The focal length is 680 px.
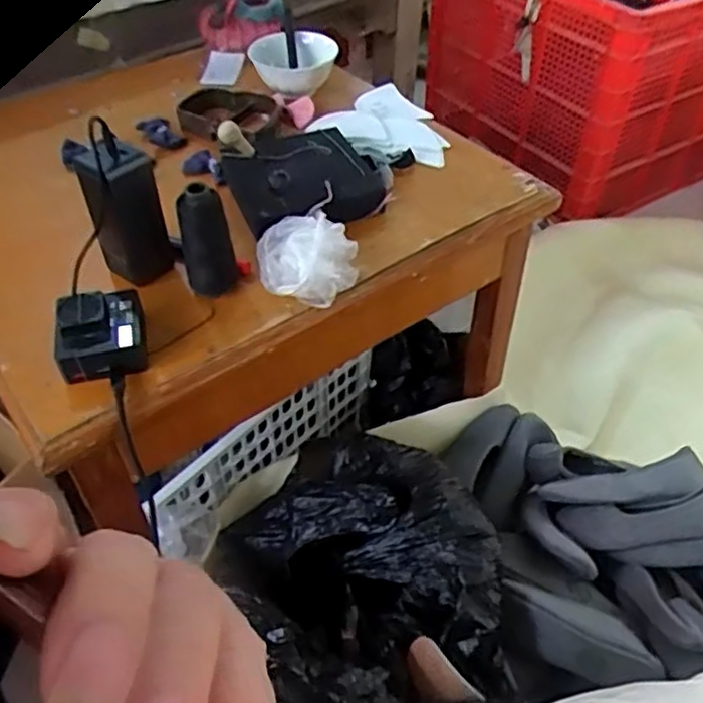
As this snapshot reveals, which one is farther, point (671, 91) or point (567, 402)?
point (671, 91)

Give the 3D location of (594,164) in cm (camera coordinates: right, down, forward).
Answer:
(54.0, -41.7, 151.0)

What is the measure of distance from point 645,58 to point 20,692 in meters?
1.577

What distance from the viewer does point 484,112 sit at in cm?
186.9

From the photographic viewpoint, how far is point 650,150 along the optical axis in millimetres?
1600

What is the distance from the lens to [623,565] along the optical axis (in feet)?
3.008

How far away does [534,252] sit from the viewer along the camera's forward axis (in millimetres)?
1583

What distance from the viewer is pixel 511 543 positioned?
0.977 meters

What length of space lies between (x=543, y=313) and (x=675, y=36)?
640mm

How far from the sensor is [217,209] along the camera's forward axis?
625 mm

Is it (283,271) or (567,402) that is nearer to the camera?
(283,271)

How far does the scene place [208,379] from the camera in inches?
24.68

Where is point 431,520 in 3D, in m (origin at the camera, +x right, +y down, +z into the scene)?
(0.099, 0.210, 0.843)

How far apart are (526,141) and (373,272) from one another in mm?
1224

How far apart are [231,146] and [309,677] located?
0.592m

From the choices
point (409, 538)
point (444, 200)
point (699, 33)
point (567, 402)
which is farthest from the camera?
point (699, 33)

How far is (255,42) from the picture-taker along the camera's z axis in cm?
111.2

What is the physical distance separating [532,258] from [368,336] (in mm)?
943

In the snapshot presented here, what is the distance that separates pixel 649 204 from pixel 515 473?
3.610ft

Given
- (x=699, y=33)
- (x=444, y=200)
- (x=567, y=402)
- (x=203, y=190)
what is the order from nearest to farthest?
(x=203, y=190) → (x=444, y=200) → (x=567, y=402) → (x=699, y=33)

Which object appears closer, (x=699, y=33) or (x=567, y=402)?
(x=567, y=402)

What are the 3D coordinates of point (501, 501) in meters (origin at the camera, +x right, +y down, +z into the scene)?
(0.223, 0.223, 1.007)

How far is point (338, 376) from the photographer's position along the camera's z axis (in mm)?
1116
